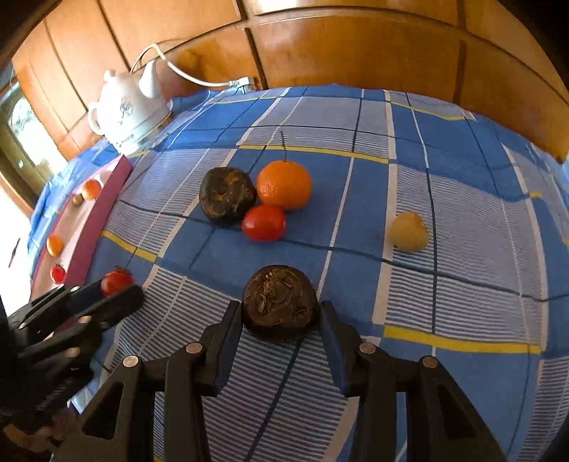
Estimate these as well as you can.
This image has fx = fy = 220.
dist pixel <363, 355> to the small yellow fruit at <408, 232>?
0.09 m
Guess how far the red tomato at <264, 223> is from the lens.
0.15 m
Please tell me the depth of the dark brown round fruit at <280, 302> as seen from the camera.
0.11 m
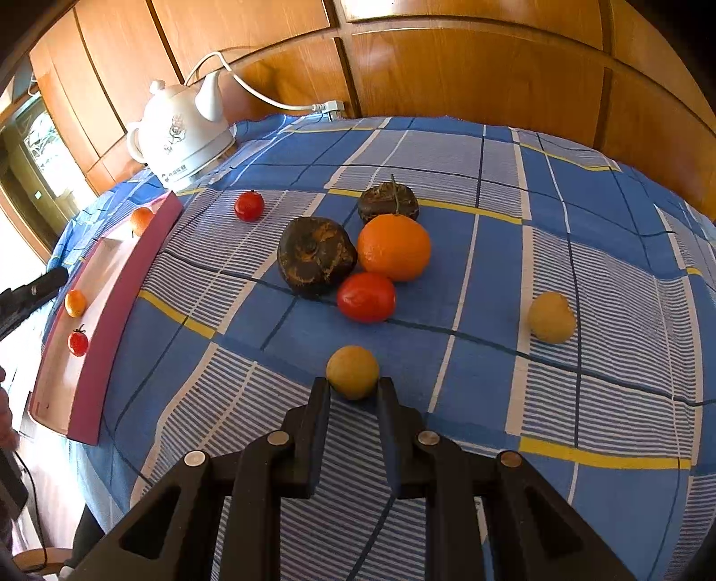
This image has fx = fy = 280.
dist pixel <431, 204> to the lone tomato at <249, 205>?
0.15 m
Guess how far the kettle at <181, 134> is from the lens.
0.28 m
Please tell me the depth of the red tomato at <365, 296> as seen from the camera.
0.14 m
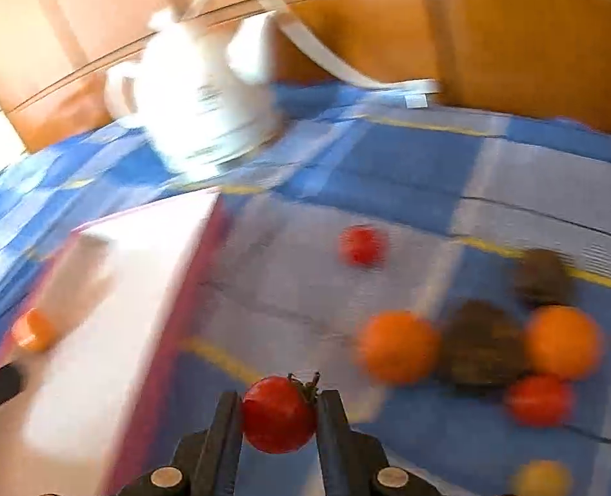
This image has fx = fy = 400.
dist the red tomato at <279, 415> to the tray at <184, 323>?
0.17 m
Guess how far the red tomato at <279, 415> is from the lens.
0.11 m
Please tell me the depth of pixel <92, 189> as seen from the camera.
0.49 m
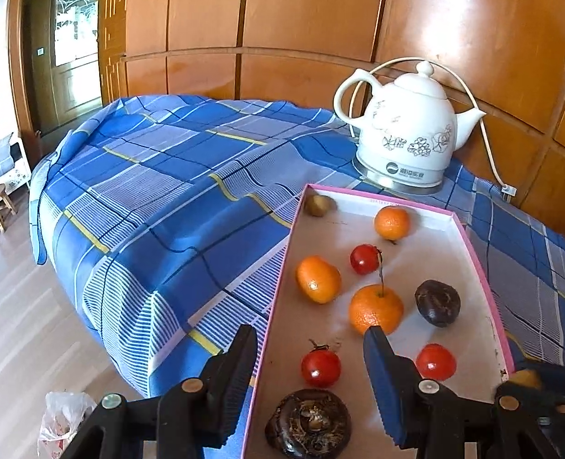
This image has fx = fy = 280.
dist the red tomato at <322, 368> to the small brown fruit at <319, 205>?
0.19 m
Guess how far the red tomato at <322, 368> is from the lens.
0.16 m
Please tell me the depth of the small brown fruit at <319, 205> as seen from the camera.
0.31 m
